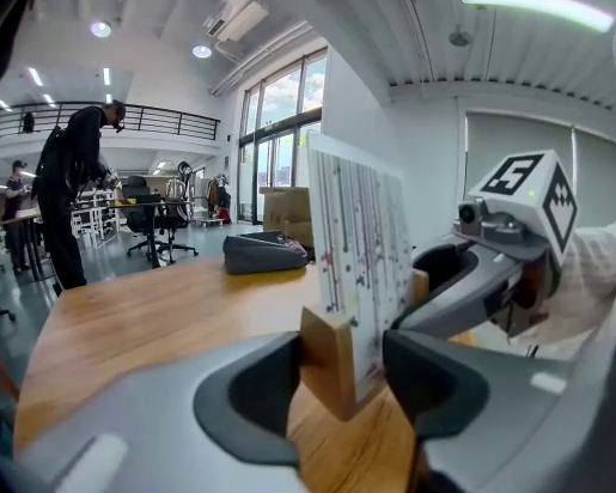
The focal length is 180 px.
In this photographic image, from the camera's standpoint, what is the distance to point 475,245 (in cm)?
11.3

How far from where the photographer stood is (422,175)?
2037mm

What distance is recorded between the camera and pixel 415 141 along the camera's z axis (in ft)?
6.575

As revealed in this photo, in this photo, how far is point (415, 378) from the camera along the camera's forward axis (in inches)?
2.29

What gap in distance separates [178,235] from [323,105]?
387.0 cm

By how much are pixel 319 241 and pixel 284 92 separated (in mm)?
5191

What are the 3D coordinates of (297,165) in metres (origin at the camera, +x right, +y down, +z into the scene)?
(-0.265, -1.749, 3.751)

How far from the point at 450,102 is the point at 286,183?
3.445 meters

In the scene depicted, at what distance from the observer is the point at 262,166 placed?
4.455 m

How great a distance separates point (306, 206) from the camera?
2.492m

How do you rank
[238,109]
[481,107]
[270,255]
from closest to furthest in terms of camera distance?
[270,255], [481,107], [238,109]

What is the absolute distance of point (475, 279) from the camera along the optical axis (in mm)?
87

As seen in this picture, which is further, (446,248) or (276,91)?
(276,91)

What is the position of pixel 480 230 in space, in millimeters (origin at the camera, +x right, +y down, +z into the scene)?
(145, -14, 112)

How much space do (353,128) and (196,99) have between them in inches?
206.65

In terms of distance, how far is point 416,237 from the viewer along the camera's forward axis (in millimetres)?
2218

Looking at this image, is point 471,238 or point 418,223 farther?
point 418,223

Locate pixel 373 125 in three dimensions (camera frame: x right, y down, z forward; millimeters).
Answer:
(949, -1872, 2322)

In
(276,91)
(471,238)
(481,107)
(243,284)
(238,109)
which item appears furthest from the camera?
(238,109)

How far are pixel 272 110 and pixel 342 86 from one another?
86.33 inches

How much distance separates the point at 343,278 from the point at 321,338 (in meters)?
0.032

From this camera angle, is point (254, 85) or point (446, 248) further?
point (254, 85)

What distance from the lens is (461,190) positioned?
1758mm
